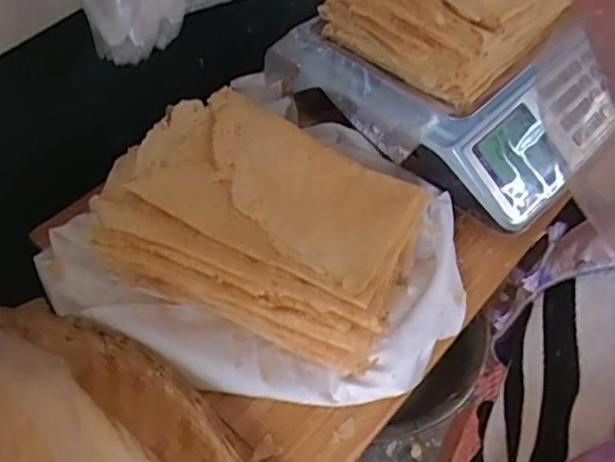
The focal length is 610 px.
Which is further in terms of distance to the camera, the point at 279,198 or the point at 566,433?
the point at 279,198

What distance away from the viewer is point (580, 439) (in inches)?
10.41

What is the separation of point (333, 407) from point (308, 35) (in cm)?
43.0

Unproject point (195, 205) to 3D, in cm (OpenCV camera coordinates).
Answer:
(-11.4, -2.6, 61.2)

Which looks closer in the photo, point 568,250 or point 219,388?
point 568,250

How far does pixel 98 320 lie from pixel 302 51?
0.39m

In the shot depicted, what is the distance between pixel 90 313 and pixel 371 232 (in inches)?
11.90

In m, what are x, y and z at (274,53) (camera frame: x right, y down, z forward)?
(-0.043, -0.227, 0.773)

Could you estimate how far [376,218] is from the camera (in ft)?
2.11

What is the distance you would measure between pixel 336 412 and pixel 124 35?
43.2 cm

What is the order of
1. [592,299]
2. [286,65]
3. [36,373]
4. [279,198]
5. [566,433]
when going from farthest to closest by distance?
[286,65] > [279,198] > [36,373] > [592,299] > [566,433]

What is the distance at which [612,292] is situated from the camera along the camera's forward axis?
0.29 m

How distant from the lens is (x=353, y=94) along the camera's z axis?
2.306ft

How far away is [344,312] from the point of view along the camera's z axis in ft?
1.84

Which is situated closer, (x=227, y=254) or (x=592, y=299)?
(x=592, y=299)

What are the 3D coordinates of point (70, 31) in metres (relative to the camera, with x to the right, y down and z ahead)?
(-0.272, -0.229, 0.679)

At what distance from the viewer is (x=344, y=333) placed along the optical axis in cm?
56.0

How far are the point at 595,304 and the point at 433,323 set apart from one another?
305mm

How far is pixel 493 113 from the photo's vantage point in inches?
27.68

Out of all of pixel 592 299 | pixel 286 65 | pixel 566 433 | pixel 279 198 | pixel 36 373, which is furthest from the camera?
pixel 286 65

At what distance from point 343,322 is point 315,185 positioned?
16.8 centimetres

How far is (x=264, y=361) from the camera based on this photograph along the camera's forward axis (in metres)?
0.60

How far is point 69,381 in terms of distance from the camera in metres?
0.56
